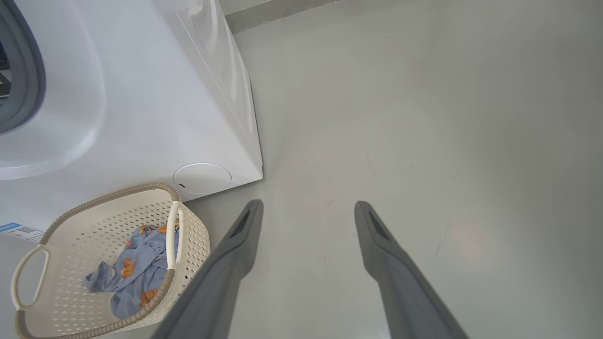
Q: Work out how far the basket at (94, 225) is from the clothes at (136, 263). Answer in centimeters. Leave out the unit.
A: 10.8
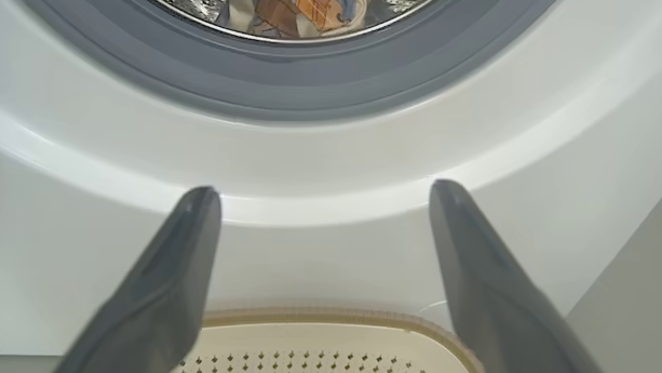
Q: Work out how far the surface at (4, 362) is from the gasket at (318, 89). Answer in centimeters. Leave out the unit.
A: 39.4
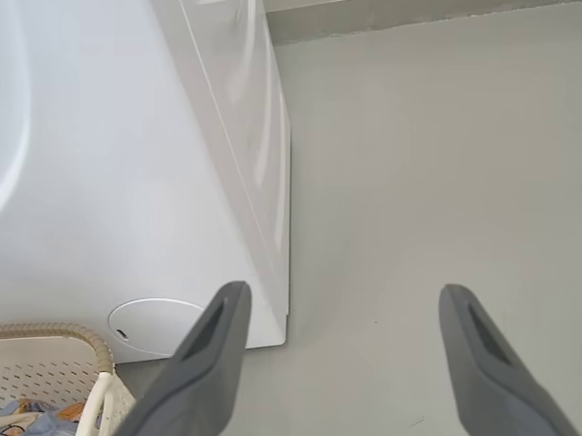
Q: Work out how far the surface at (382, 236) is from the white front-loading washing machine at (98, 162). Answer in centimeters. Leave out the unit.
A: 36.4
